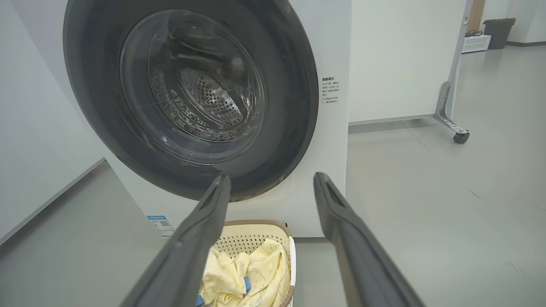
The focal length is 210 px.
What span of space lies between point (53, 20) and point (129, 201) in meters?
0.765

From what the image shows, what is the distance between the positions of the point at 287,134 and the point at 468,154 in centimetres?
88.3

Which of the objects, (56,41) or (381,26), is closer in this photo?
(56,41)

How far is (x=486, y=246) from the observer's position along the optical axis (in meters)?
0.518

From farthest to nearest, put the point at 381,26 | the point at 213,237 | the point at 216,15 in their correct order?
the point at 381,26 > the point at 216,15 > the point at 213,237

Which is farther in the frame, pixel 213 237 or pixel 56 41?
pixel 56 41

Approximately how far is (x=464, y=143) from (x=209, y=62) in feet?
3.558

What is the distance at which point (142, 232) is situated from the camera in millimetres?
754

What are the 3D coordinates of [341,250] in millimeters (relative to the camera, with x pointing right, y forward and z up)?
(25, 74, -35)

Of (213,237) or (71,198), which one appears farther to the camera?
(71,198)

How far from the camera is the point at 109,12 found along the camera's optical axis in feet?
1.077

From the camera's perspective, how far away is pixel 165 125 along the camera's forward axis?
0.481m

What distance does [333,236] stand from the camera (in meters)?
0.081

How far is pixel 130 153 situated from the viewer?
0.466m

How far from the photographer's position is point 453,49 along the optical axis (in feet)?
2.874

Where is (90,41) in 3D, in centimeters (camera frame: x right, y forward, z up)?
(-31.1, 35.1, 18.9)

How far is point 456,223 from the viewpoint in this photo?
1.934 ft

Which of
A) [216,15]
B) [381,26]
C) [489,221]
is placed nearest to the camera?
[216,15]

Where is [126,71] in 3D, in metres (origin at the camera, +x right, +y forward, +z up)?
(-0.281, 0.404, 0.154)

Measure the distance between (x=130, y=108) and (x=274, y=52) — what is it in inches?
12.86

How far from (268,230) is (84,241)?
73.6cm

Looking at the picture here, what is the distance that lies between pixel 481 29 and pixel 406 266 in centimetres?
348.1

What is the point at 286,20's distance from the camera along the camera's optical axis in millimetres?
292
